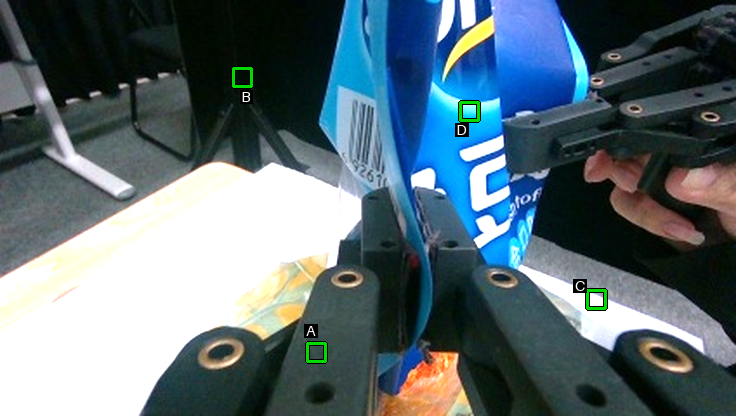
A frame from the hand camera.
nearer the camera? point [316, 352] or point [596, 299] point [316, 352]
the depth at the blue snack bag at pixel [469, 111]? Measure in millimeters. 125 mm
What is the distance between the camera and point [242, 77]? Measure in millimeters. 1309 mm
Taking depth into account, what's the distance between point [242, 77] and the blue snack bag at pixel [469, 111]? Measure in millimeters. 1345 mm
